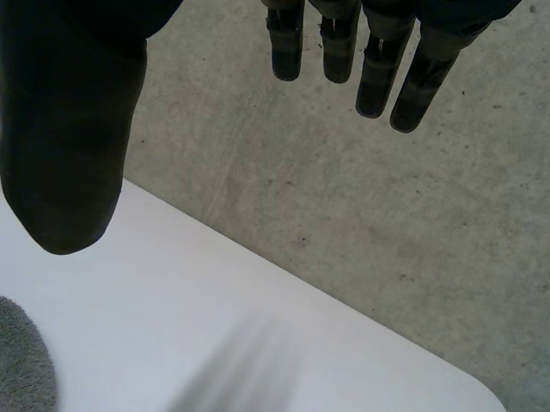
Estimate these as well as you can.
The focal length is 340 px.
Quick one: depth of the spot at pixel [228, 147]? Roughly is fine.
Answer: Roughly 71 centimetres.
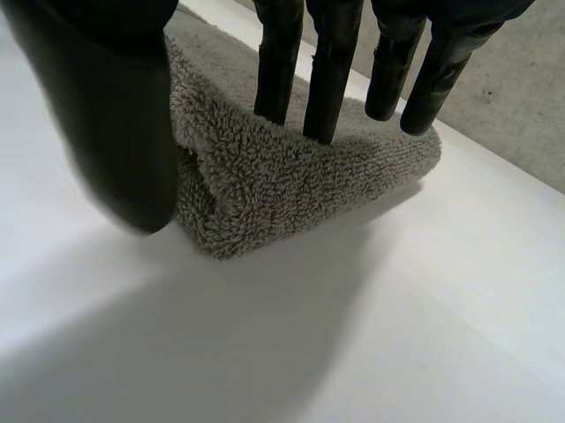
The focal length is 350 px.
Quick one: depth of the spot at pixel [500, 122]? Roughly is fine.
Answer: Roughly 59 centimetres.
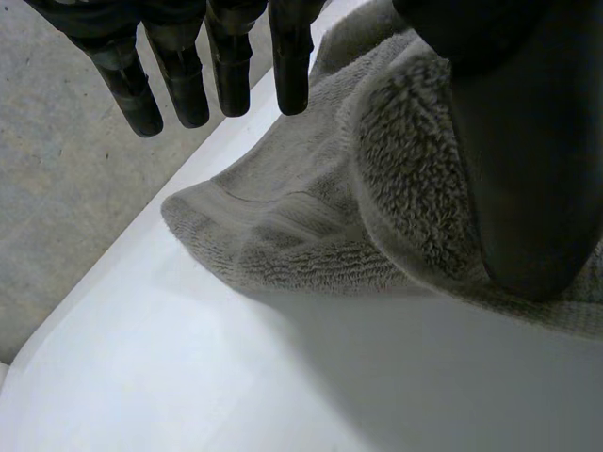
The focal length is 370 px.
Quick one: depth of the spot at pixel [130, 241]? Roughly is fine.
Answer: Roughly 57 centimetres.
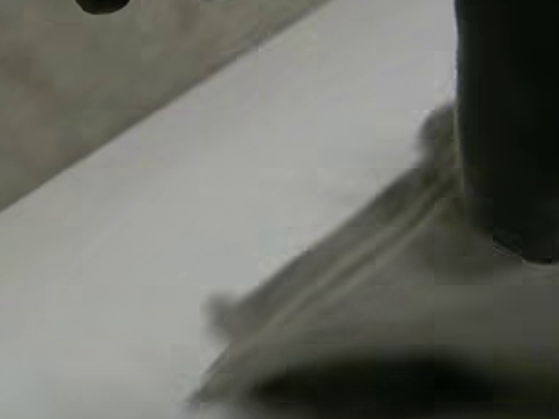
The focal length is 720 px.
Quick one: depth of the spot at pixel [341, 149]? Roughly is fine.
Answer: Roughly 46 centimetres.
